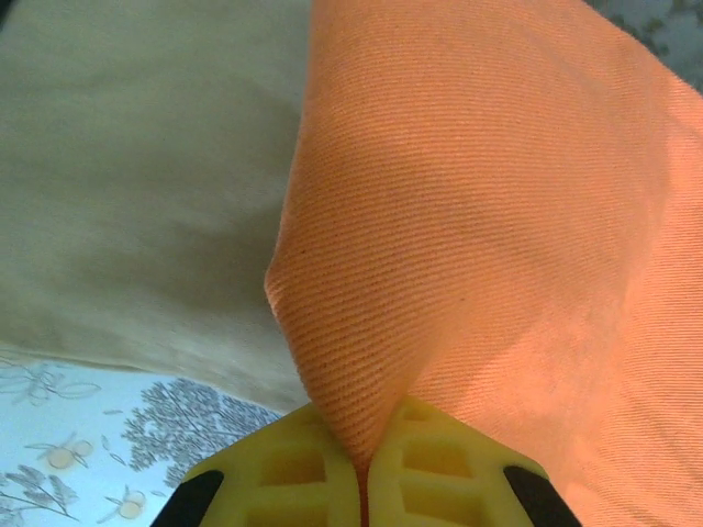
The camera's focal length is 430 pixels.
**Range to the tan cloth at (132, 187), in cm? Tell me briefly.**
That's 20.0 cm.

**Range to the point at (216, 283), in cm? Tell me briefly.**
That's 20.4 cm.

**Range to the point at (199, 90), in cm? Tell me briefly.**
That's 22.1 cm.

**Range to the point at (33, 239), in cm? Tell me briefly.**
That's 18.2 cm.

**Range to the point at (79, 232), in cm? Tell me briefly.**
That's 18.9 cm.

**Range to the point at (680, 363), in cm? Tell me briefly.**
That's 18.1 cm.

